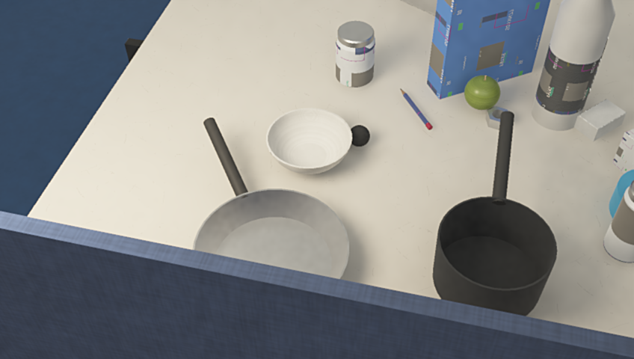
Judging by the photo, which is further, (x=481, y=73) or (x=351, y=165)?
(x=481, y=73)

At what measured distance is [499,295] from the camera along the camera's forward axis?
3.288 ft

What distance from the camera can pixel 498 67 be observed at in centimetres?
139.8

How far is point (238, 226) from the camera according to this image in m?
1.189

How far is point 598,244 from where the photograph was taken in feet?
3.809

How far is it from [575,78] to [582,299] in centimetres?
38.6

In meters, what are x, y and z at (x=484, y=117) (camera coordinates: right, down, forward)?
(0.314, -0.115, 1.362)

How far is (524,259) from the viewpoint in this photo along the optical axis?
1.138 metres

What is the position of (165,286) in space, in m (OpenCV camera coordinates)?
(-0.154, 0.109, 0.739)

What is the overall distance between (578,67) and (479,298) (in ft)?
1.516

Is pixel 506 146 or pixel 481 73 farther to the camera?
pixel 481 73

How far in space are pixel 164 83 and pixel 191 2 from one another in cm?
27.7

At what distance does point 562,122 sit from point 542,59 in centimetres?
20.9

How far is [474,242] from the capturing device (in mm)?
1162

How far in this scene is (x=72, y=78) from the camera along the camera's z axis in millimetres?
2907

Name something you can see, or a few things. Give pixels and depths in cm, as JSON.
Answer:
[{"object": "bowl", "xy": [309, 140], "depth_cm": 132.2}, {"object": "ball", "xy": [359, 135], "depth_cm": 128.7}]

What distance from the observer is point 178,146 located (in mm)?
1323

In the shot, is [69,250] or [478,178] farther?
[478,178]
